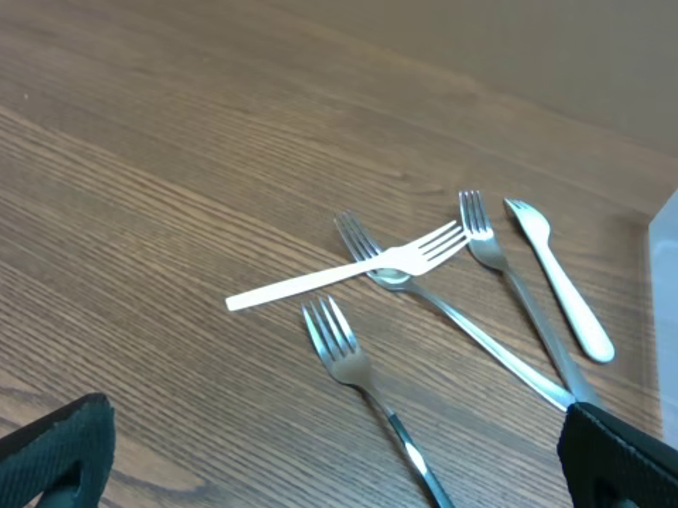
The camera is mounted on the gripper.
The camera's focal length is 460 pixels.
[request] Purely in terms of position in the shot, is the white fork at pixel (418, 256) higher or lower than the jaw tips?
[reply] higher
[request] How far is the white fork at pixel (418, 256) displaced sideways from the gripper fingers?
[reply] 5.6 cm to the right
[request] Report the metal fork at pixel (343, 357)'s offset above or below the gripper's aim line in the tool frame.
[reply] 9.4 cm down
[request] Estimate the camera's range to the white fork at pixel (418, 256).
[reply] 32.6 cm
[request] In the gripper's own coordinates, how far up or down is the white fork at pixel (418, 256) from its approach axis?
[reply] 7.2 cm down
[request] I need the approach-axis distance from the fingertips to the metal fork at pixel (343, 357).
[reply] 13.6 cm
